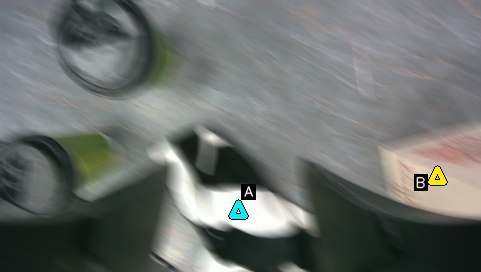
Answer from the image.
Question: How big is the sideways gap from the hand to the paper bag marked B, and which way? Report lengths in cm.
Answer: right by 19.2 cm

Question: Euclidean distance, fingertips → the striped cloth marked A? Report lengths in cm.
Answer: 17.4 cm

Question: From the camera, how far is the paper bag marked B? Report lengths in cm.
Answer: 23.4 cm

